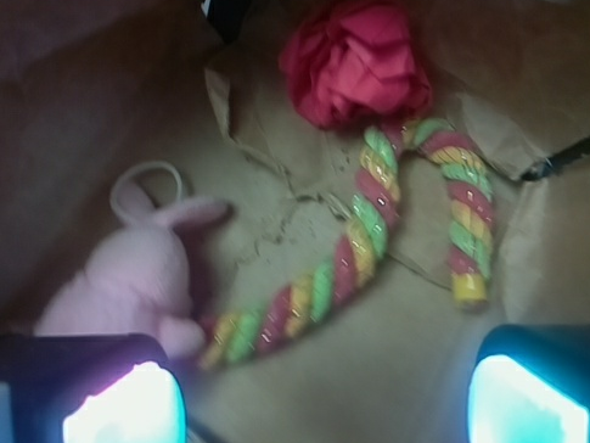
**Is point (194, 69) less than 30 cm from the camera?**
Yes.

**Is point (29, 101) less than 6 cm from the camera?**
No.

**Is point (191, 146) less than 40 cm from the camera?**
Yes.

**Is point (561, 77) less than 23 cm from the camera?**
Yes.

